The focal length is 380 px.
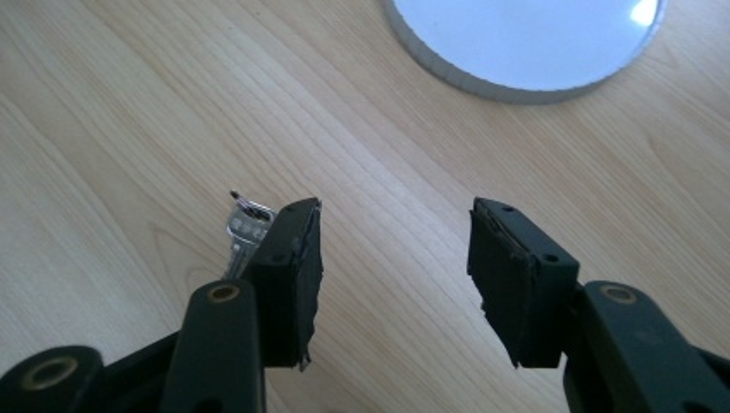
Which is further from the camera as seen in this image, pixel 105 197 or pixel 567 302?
pixel 105 197

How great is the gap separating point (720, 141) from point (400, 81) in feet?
0.620

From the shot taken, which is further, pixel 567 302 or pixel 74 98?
pixel 74 98

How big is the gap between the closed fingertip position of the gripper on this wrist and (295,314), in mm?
47

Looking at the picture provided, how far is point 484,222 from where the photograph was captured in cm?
9.2

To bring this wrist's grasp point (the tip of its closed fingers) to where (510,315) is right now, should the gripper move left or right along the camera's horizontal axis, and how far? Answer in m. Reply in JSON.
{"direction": "right", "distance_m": 0.022}

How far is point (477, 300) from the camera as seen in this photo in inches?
7.58

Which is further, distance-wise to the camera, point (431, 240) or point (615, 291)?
point (431, 240)

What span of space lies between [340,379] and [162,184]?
136mm

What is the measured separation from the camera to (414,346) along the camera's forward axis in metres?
0.187

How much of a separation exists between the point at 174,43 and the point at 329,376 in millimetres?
201

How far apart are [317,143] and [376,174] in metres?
0.036

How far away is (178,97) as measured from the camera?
0.208 meters

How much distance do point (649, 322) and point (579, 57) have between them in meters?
0.197

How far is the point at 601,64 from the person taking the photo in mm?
209

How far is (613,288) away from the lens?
0.222ft

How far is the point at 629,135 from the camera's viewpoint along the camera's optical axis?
0.214 m

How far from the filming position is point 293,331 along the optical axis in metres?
0.074

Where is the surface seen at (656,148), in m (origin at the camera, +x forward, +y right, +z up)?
(0.213, 0.168, 0.033)

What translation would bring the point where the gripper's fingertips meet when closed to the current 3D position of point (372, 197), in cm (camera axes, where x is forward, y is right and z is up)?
(8.8, -0.4, 1.1)

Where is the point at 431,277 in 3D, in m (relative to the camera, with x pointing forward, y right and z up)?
(0.194, 0.035, -0.037)

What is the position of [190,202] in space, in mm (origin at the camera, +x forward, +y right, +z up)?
(196, -92, 2)

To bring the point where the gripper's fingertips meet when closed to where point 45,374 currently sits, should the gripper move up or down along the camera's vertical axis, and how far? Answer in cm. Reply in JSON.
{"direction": "down", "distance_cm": 1.7}

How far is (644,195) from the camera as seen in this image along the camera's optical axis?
0.207 m

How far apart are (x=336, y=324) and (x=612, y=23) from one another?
9.06 inches
